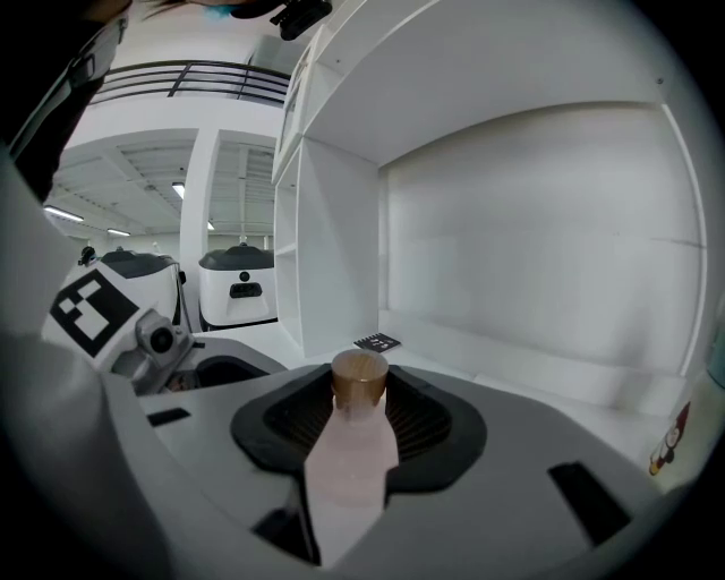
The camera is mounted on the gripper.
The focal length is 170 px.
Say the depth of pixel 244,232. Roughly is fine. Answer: 428 cm.
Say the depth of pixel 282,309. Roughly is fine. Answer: 57 cm.
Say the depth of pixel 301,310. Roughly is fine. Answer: 35 cm.
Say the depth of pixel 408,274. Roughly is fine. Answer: 45 cm.
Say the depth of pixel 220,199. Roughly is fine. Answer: 270 cm.
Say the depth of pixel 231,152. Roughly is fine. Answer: 154 cm.
